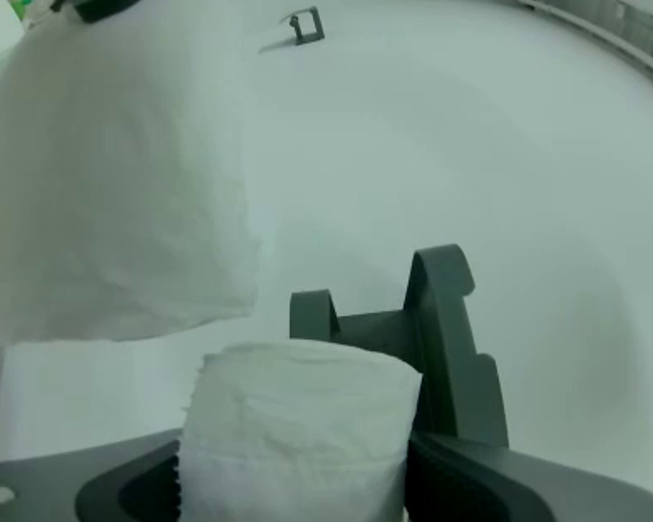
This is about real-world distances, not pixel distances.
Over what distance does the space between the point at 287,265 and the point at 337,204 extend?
0.09 m

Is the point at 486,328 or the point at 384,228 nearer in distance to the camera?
the point at 486,328

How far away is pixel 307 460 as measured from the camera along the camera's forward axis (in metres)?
0.06

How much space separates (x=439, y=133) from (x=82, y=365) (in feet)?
1.87

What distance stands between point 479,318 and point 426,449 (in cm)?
14.0

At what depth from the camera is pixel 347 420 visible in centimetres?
7.3

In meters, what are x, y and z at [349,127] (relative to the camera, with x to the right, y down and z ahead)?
(0.034, -0.193, 0.357)

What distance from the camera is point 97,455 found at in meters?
0.05

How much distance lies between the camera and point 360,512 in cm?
5.7

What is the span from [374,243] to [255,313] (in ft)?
0.42

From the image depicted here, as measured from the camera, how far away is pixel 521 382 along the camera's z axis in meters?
0.15

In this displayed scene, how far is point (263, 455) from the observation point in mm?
62

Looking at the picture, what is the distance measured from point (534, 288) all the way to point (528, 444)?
0.409 feet

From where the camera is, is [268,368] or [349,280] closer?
[268,368]

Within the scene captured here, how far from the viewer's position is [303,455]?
0.208 feet

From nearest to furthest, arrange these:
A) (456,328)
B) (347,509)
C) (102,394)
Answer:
1. (347,509)
2. (456,328)
3. (102,394)

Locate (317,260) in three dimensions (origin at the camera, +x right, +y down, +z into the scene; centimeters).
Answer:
(-0.9, -0.1, 23.9)

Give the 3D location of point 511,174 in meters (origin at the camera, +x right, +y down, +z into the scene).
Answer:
(0.210, -0.105, 0.258)

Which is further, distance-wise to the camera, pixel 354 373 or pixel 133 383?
pixel 133 383

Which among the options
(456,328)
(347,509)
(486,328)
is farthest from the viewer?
(486,328)

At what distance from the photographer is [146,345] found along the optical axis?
227mm

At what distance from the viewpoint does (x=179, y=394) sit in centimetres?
19.2

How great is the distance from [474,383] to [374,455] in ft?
0.15
